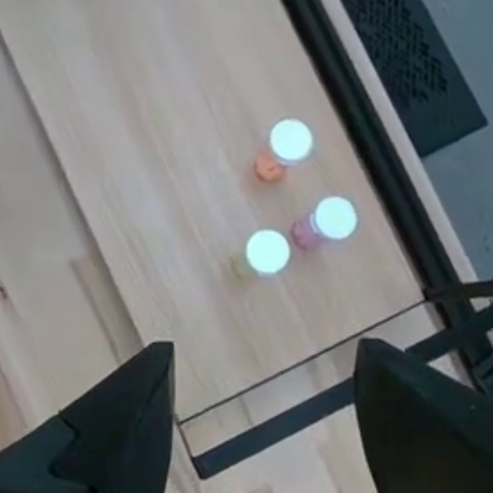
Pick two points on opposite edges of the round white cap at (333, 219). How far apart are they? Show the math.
Actual span ≈ 2.8 cm
Opposite edges: (320, 233), (351, 202)
Span in the image = √((351 − 320)² + (233 − 202)²) = 44 px
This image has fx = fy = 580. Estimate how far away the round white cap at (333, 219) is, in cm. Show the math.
Distance = focal length × actual span ÷ span in the image = 580 × 2.8 ÷ 44 = 36.9 cm
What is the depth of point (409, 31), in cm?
80.0
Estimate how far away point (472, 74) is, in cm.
144.6
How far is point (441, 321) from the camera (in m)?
0.434
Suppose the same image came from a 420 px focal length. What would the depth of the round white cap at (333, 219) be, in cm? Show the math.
Distance = focal length × actual span ÷ span in the image = 420 × 2.8 ÷ 44 = 26.7 cm
